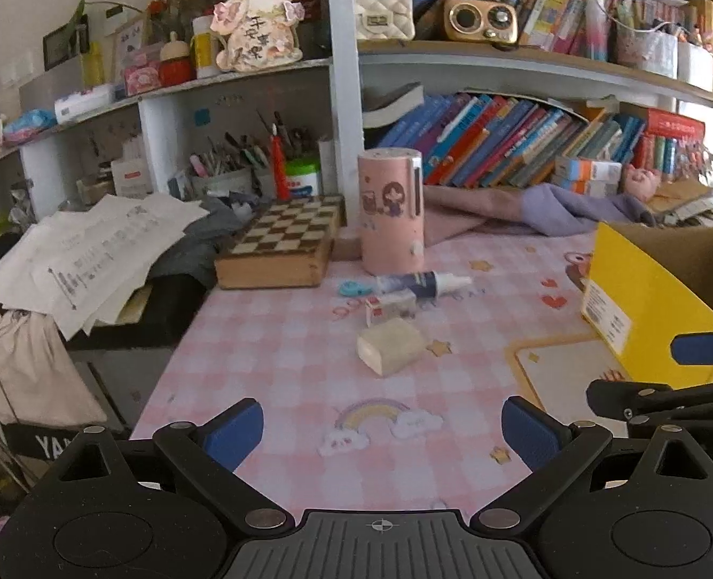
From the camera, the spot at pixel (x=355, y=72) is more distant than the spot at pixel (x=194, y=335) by 5.4 in.
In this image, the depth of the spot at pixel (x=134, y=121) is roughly 34.8 in.
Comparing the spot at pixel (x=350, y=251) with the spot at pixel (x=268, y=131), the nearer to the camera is the spot at pixel (x=350, y=251).
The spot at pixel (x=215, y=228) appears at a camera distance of 23.3 in.
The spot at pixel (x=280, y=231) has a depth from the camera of 23.4 in.
